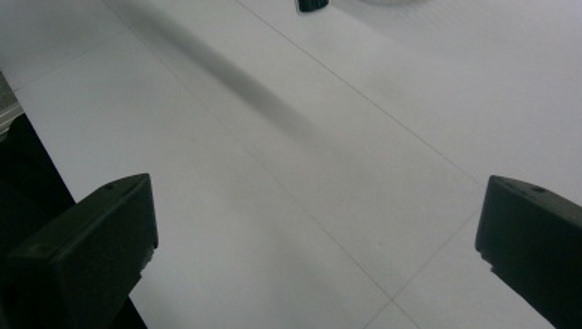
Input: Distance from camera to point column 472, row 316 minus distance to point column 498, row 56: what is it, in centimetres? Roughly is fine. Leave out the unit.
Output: -8
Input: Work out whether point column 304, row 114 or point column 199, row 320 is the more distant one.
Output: point column 304, row 114
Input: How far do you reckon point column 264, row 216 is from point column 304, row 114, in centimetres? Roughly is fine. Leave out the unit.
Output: 8
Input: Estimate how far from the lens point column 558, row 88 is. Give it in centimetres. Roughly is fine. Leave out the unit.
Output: 24
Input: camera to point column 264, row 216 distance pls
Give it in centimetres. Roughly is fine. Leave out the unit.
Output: 20
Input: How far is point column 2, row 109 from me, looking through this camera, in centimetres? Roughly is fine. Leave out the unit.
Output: 106
